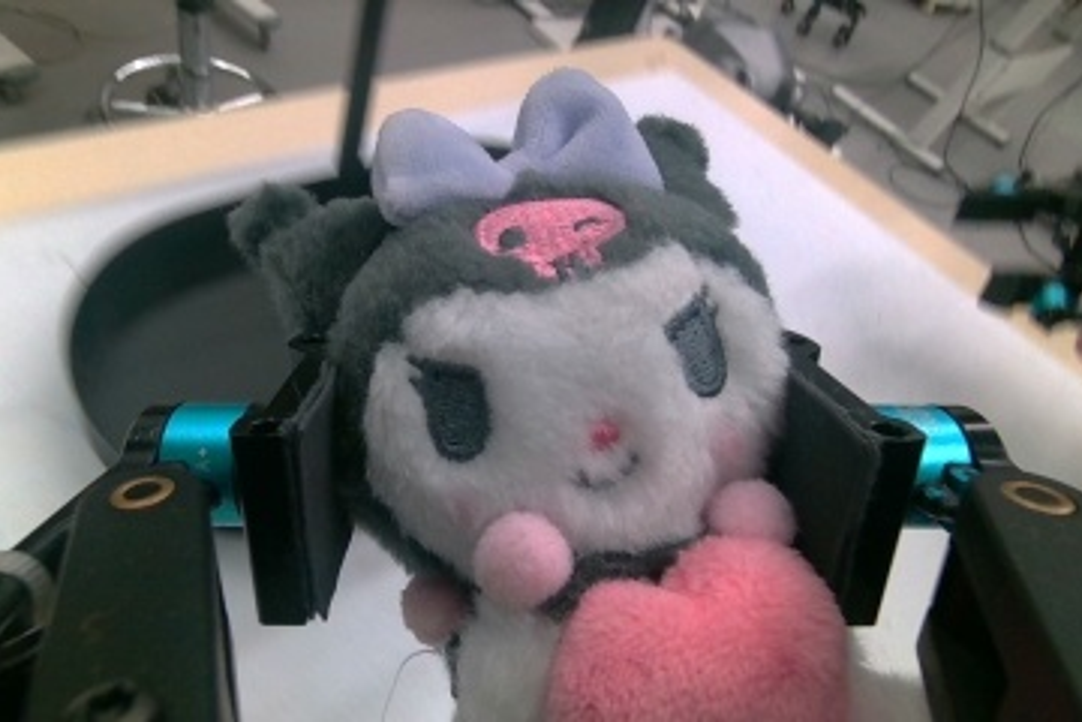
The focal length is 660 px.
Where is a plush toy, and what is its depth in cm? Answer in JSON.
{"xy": [527, 293], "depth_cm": 8.4}
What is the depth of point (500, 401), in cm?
8.1
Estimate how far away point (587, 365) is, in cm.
8.0
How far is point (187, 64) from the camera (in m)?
1.079
